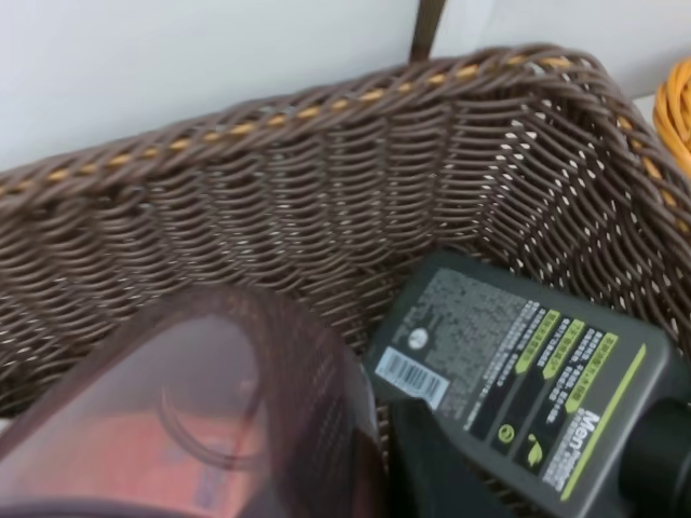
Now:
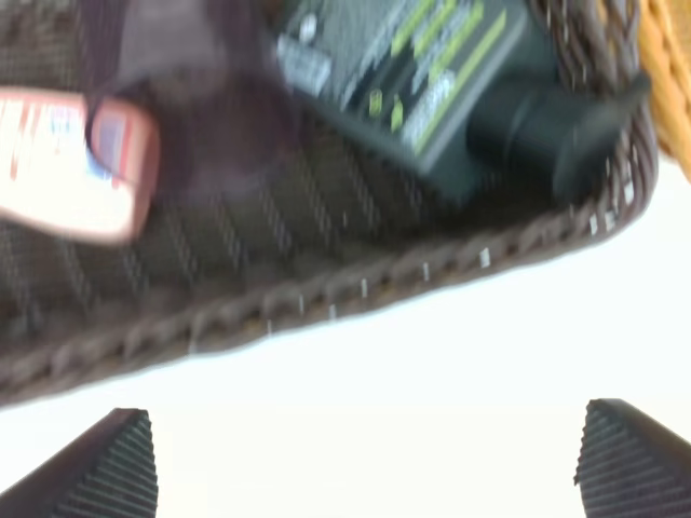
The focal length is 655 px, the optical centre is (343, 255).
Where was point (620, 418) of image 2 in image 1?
on the gripper
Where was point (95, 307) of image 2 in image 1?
out of view
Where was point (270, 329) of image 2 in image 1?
out of view
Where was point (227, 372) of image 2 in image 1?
out of view
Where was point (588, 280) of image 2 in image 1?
out of view
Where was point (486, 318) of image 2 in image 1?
out of view
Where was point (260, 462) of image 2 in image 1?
out of view
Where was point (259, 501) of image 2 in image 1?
out of view
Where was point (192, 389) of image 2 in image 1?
out of view
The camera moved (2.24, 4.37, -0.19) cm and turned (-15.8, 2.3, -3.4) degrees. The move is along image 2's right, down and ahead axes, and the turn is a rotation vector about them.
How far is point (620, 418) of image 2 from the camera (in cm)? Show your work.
In image 1: it moves with the camera, so can't triangulate
Estimated depth ≈ 10.2 cm
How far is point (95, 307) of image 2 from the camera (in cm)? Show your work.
In image 1: out of view, so can't triangulate
Estimated depth ≈ 30.0 cm
